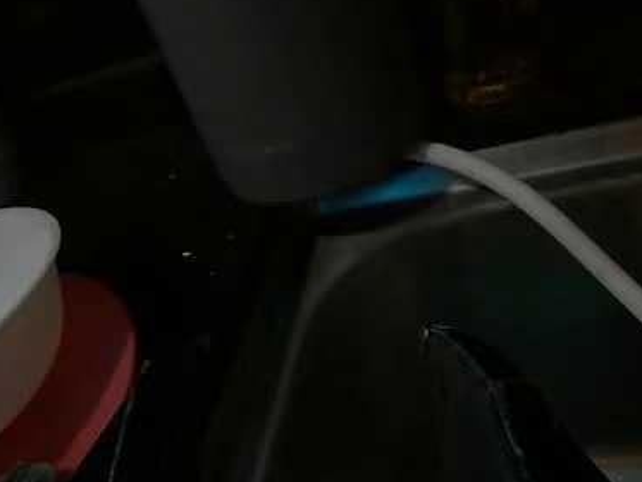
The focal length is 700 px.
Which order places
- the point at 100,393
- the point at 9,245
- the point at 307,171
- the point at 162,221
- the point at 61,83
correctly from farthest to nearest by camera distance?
the point at 61,83
the point at 162,221
the point at 307,171
the point at 9,245
the point at 100,393

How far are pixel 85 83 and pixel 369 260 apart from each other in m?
0.244

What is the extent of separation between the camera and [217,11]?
27.8cm

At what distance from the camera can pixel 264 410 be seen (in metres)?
0.253

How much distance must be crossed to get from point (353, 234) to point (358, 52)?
8.8 centimetres

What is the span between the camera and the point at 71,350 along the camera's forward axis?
252 millimetres

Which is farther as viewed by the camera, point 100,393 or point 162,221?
point 162,221

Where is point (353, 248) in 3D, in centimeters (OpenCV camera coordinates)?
(1.5, 0.3, 33.4)

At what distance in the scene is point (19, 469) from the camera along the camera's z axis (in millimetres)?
204

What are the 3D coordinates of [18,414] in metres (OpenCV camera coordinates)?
(-0.105, 0.060, 0.232)

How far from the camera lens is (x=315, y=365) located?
0.289 metres

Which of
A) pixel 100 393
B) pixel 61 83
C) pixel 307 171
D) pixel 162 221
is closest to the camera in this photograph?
pixel 100 393

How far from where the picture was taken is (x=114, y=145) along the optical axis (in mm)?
469

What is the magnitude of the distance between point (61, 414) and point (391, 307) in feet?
0.521

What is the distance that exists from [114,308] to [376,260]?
0.127m

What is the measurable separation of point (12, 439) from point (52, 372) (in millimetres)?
28

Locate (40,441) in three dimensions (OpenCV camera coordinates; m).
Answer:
(-0.091, 0.065, 0.219)

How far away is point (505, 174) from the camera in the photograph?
31.7 centimetres

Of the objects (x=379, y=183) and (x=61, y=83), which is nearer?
(x=379, y=183)

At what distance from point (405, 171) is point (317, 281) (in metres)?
0.069

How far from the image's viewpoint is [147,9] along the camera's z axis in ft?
0.998

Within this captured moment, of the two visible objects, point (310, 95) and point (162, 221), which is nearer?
point (310, 95)

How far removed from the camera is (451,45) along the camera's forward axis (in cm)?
33.4
